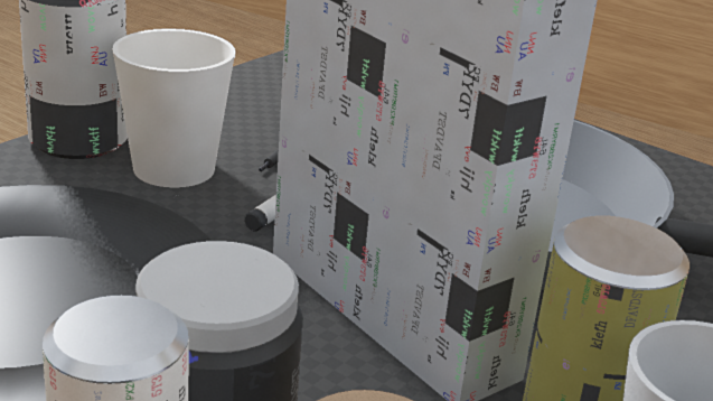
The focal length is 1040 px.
Give the range difference of the plate located at [8, 281] relative to the can located at [594, 335]. Measure in meters.
Roughly 0.150 m
Report the depth value at pixel [307, 322]. Measure in meters.
Roughly 0.638 m
closest to cam between pixel [39, 351] and the jar located at [233, 350]?
The jar located at [233, 350]
closer one? pixel [355, 348] / pixel [228, 375]
Pixel [228, 375]
Of pixel [555, 334] and pixel [209, 139], which has the smaller depth?
Pixel [555, 334]
Can you tell how far pixel [400, 15] is from the camera? Measure in meters.
Roughly 0.537 m
what is distance between the plate located at [8, 281] and pixel [307, 322]
Measure in meters.
Roughly 0.185 m
